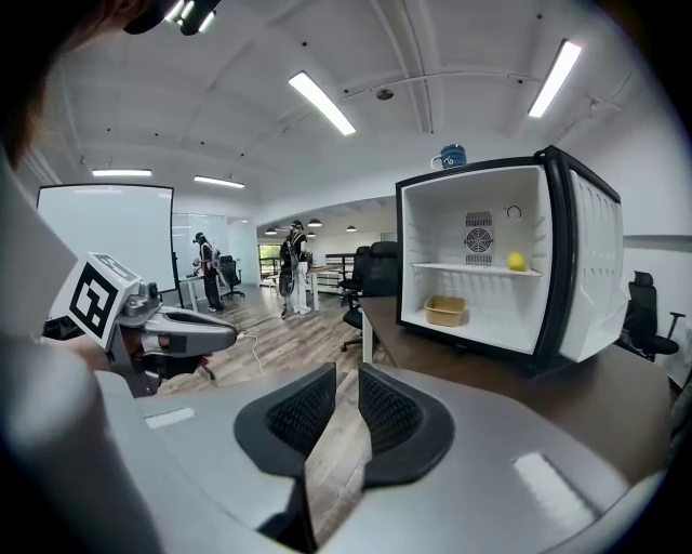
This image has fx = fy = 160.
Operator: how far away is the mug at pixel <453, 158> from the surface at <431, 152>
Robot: 3.22 metres
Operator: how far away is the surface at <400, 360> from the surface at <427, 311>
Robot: 0.17 metres
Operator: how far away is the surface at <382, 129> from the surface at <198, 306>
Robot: 5.65 metres
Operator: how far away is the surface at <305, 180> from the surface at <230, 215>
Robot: 2.43 metres
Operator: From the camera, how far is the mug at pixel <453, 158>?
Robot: 0.36 metres
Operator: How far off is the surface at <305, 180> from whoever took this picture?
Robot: 3.66 metres
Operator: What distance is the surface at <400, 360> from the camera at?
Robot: 0.38 metres
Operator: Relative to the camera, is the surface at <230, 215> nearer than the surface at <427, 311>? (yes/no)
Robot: no
